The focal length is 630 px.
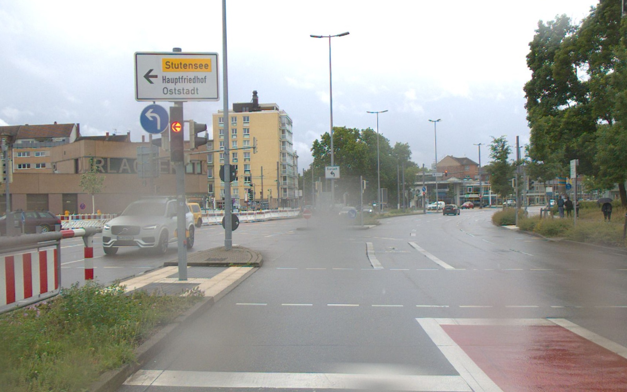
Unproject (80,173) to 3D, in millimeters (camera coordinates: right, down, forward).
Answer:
(-21662, -1959, 59044)

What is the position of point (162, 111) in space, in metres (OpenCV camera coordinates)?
(-3.09, -1.65, 13.02)

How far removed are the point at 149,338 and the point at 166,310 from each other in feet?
5.73

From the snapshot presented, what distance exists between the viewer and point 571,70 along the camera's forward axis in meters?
49.7

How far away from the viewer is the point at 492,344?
7158mm

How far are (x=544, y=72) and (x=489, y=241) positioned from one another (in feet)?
90.5

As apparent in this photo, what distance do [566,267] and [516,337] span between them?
9451mm

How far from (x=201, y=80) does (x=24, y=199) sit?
4719cm

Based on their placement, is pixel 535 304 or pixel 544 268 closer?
pixel 535 304

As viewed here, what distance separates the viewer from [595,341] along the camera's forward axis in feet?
23.6

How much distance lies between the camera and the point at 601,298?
10.5 meters

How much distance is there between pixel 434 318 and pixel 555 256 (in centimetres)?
1182

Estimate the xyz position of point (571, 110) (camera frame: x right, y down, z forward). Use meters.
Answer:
(19.31, -6.11, 47.24)

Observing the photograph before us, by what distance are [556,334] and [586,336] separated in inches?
13.4

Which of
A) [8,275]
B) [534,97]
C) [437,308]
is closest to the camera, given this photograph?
[8,275]

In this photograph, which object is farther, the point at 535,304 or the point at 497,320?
the point at 535,304

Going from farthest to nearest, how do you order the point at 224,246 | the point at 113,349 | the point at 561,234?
the point at 561,234 → the point at 224,246 → the point at 113,349

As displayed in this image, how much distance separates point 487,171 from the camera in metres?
52.1

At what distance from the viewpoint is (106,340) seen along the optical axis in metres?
6.17

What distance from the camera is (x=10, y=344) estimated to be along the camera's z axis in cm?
579

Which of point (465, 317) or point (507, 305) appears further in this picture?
point (507, 305)

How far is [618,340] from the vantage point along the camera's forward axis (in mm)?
7283

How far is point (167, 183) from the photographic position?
6340 cm
